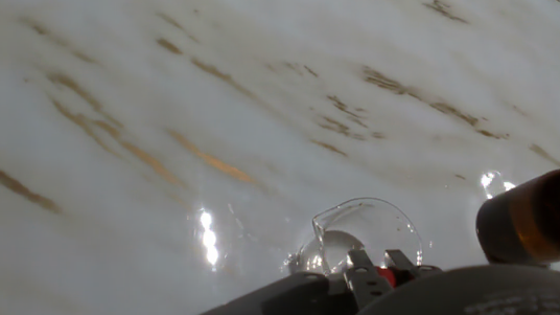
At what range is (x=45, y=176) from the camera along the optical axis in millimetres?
307

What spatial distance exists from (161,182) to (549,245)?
25.0 cm

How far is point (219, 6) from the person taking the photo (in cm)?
37.2

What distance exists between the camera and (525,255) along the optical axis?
1.030 feet

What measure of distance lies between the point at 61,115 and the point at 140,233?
0.317ft

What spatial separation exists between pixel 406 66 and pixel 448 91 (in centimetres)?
4.0

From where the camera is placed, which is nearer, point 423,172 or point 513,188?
point 513,188

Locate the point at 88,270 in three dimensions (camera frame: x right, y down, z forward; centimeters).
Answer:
(-11.6, 6.9, 29.3)

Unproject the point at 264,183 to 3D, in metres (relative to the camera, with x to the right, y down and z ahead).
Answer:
(-0.011, 0.018, 0.331)

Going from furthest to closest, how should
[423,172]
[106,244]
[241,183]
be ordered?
[423,172]
[241,183]
[106,244]

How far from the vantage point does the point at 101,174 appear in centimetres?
31.3

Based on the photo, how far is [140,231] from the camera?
30.6cm

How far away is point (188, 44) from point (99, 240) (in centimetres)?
15.3

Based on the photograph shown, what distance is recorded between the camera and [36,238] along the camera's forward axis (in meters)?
0.29

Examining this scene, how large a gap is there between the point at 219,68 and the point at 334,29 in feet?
0.33

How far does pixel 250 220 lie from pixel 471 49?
24.4 cm

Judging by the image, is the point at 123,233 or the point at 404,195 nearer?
the point at 123,233

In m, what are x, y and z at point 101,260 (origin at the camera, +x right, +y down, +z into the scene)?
(-0.109, 0.063, 0.296)

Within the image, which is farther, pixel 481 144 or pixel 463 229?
pixel 481 144

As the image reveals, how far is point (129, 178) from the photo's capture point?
31.6cm

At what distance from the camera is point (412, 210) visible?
344 mm

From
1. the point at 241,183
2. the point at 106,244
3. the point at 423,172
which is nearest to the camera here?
the point at 106,244

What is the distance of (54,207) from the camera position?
301 millimetres
